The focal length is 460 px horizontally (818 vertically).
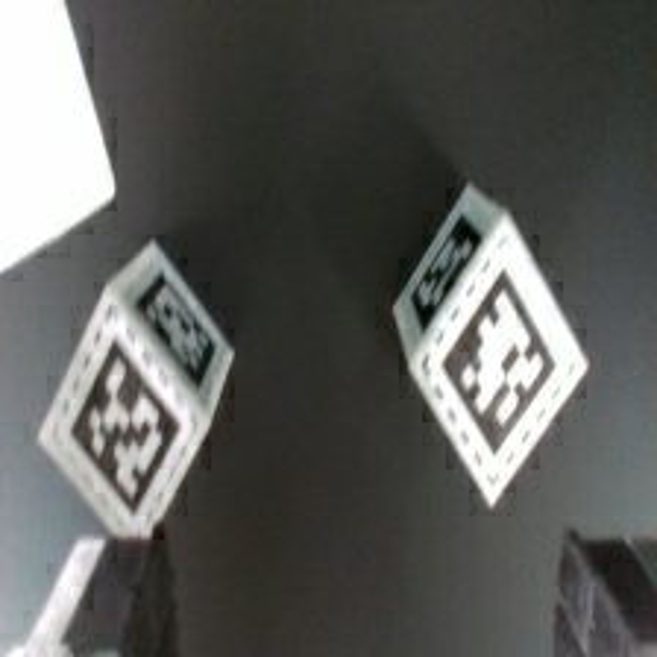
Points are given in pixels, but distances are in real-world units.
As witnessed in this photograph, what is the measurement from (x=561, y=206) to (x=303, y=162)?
75 mm

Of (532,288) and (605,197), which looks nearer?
(532,288)

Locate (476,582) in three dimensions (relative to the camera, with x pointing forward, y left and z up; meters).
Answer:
(0.155, -0.048, -0.049)

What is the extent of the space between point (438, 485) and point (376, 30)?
0.265ft

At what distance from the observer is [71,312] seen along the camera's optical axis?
140 millimetres

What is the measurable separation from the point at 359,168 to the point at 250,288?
3.8 cm

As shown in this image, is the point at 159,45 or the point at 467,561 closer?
the point at 159,45

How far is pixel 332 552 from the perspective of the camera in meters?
0.153

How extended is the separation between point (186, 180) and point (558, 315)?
10.1 centimetres

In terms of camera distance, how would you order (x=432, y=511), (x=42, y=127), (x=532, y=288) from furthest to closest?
(x=432, y=511) → (x=42, y=127) → (x=532, y=288)

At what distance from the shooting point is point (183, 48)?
0.128 meters

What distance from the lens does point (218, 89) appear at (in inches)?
5.11

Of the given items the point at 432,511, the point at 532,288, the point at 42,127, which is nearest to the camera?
the point at 532,288

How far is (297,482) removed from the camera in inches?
5.87

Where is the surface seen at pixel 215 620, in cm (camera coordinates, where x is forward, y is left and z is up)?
(15.7, 4.0, -5.6)

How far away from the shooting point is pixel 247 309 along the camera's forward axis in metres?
0.140

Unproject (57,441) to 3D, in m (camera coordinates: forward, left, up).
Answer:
(0.115, 0.068, -0.016)

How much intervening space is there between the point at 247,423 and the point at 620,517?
122 mm

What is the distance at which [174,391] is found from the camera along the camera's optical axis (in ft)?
0.369

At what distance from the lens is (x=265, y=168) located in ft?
0.437

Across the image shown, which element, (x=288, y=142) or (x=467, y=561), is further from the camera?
(x=467, y=561)

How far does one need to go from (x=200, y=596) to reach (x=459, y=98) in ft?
0.396

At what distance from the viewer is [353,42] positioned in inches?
5.03
